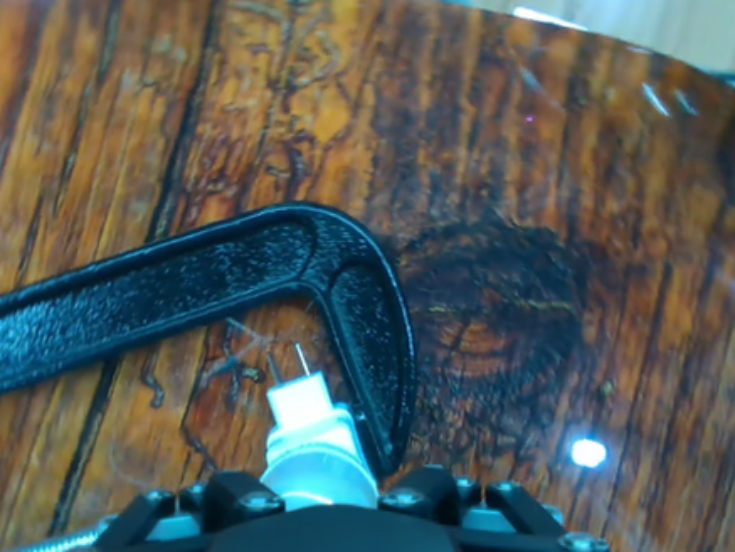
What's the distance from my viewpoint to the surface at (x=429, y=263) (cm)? 37.6
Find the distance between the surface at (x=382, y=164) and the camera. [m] 0.374
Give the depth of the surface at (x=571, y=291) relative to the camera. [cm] 37.8
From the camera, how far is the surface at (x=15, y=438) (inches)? 14.6
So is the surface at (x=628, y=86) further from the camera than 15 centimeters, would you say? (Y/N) Y
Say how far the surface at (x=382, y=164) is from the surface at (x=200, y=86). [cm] 9.7
